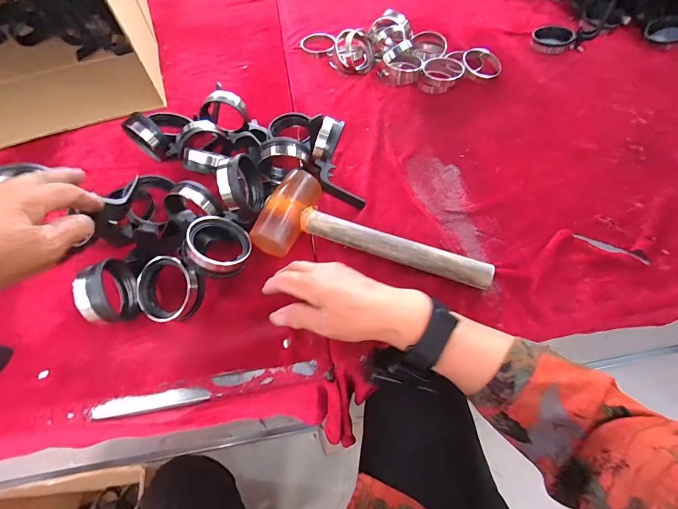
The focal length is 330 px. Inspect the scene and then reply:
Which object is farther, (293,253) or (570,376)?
(293,253)

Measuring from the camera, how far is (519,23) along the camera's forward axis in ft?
2.118

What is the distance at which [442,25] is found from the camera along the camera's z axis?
0.724 metres

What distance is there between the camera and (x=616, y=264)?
38.0 cm

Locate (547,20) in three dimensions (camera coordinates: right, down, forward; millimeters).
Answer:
(409, -459, 651)

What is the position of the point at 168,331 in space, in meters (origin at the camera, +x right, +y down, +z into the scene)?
(-0.193, 0.088, 0.375)

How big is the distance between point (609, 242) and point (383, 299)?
31.5 cm

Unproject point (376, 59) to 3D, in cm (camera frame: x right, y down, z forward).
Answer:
(7.2, -37.4, 63.5)

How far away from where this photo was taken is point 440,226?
42.5 centimetres

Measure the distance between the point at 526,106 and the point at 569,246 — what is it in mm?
258

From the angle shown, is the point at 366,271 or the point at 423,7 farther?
the point at 423,7

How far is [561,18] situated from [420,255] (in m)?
0.660

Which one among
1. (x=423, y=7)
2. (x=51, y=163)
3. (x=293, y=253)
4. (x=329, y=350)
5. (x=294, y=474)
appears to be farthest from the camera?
(x=294, y=474)

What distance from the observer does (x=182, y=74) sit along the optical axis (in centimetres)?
65.3

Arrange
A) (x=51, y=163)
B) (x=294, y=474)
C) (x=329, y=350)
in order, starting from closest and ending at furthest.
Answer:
1. (x=329, y=350)
2. (x=51, y=163)
3. (x=294, y=474)

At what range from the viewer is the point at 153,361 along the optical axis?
14.20 inches

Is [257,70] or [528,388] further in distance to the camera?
[257,70]

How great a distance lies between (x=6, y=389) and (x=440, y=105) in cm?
70.2

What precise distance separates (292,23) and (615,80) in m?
0.637

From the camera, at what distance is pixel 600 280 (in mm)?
373

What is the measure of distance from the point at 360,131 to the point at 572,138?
30.0cm

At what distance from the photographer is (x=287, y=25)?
74.9 centimetres

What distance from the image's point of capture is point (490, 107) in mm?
545
